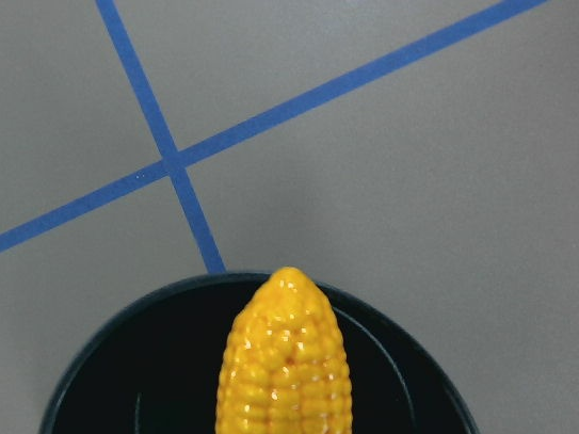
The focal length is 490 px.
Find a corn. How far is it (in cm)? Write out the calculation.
Position in the image: (286, 404)
Edge pixels: (218, 389), (351, 389)
Size in the image = 351 − 218 = 133 px
True size ≈ 4.0 cm
Distance from the camera = focal length × true size ÷ size in the image = 490 × 4.0 ÷ 133 = 14.7 cm
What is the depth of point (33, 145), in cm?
29.4
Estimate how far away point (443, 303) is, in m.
0.25
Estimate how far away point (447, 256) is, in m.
0.26
